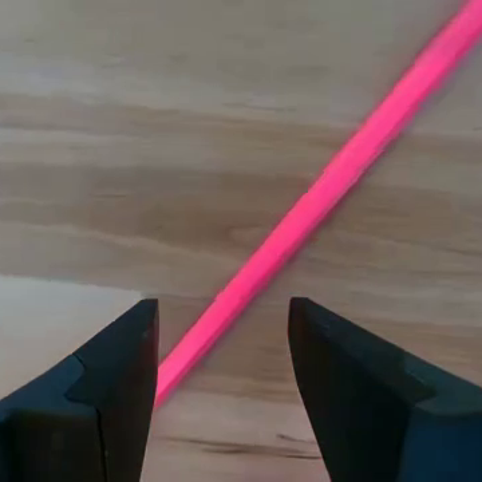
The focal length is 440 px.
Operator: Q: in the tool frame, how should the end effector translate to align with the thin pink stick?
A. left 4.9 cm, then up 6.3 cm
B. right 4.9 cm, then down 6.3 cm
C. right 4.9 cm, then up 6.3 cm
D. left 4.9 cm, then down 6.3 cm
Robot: C.
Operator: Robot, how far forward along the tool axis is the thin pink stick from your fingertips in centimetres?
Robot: 1.2 cm.
